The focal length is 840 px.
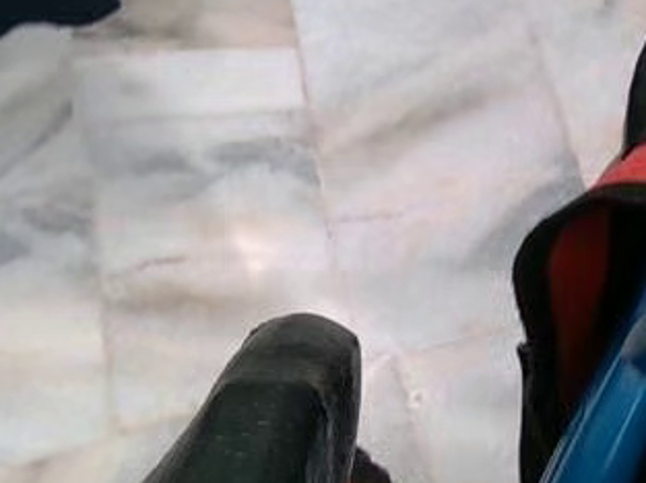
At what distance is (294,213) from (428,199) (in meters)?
0.165

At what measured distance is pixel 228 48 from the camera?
47.43 inches

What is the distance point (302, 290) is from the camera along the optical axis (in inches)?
38.94

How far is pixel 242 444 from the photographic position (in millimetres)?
69

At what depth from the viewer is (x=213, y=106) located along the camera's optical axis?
45.33 inches

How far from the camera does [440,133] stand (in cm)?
108.8

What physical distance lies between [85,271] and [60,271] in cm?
3.0

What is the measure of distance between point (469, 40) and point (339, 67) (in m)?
0.185

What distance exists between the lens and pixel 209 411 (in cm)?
7.5

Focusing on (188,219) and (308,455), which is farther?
(188,219)

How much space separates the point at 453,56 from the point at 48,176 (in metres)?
0.547

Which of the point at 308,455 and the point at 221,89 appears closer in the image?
the point at 308,455

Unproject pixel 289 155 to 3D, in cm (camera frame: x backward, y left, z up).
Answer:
(-109.4, 3.8, 10.8)

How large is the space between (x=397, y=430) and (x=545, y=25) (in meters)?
0.630

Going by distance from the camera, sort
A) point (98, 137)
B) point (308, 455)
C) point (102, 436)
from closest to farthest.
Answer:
point (308, 455) → point (102, 436) → point (98, 137)

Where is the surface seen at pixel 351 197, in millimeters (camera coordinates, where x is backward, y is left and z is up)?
(-1050, -38, 54)

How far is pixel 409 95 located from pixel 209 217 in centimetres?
30.8

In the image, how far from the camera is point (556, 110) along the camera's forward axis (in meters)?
1.090

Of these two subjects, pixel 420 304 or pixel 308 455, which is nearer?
pixel 308 455

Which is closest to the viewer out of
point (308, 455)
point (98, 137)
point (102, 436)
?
point (308, 455)

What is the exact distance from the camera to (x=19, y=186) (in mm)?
1124

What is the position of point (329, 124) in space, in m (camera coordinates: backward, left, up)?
(-1.114, -0.011, 0.151)

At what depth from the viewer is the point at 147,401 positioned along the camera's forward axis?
3.101 feet
